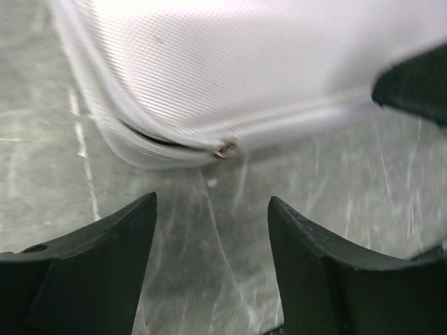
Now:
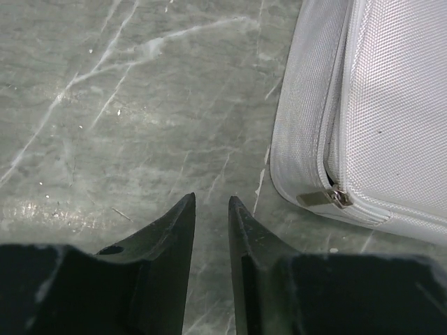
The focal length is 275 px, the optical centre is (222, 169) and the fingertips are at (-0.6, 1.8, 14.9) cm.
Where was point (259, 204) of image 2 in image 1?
[93, 166]
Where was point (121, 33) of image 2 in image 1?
out of view
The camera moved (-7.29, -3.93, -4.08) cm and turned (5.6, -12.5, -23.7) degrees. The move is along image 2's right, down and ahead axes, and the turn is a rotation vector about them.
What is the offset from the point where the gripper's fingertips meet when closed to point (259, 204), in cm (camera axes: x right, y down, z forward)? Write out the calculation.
Same point in image 1: (93, 166)
Lens distortion: small
Without the rotation = (93, 166) rotated by (-5.6, 12.5, 23.7) degrees = (165, 155)
Disparity in x = 165 - 259 = -94 px
Pixels from centre = 165 - 222 = -57 px
Depth = (focal length * move right - pixels from centre * move ahead) / disparity = (275 * (-7.29) - (-57) * (-4.08)) / (-94) = (-2004.75 - 232.56) / (-94) = -2237.31 / (-94) = 23.8 cm
Right of the camera = (x - centre x) * depth / focal length = (259 - 222) * 23.8 / 275 = 3.2 cm
Down from the camera = (y - centre y) * depth / focal length = (204 - 169) * 23.8 / 275 = 3.0 cm
From the fingertips = (right, down, depth) - fingertips = (3.2, 3.0, 23.8) - (-0.6, 1.8, 14.9) = (3.8, 1.2, 8.9) cm
Would the fingertips close on that exact spot? no
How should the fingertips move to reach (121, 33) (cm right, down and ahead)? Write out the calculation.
Same point in image 1: out of view, so can't triangulate
Estimated depth ≈ 20.9 cm
Right of the camera ≈ -7.8 cm
Down from the camera ≈ -10.5 cm
From the fingertips = (right, down, depth) - fingertips = (-7.8, -10.5, 20.9) - (-0.6, 1.8, 14.9) = (-7.2, -12.3, 6.0) cm
Would the fingertips close on that exact spot? no
